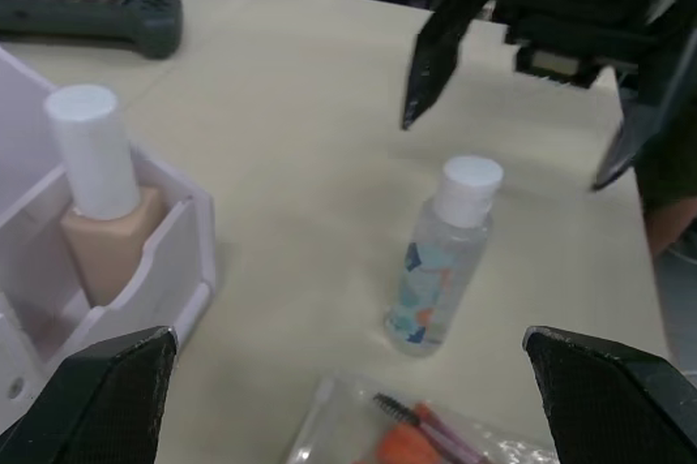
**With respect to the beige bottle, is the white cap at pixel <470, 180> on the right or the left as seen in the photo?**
right

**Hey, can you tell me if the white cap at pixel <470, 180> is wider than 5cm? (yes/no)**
no

